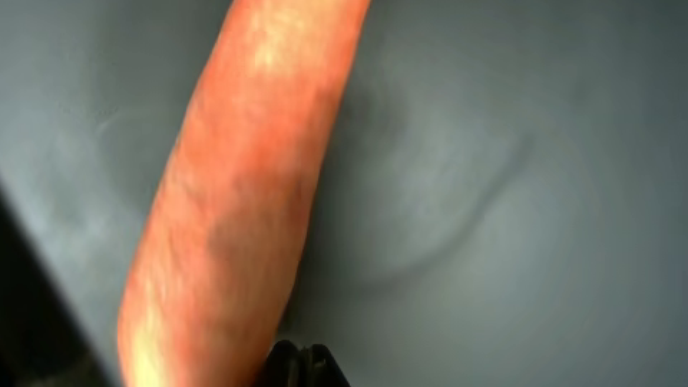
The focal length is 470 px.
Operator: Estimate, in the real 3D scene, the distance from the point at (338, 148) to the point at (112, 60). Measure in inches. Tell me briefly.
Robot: Looks like 1.9 inches.
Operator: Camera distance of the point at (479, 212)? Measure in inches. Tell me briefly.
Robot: 4.3 inches or so.
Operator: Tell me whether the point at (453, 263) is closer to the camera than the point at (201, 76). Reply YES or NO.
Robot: NO
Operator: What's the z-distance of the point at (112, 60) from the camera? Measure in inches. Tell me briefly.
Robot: 3.4 inches or so.
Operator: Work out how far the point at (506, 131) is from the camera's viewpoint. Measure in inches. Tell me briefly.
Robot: Roughly 4.1 inches.
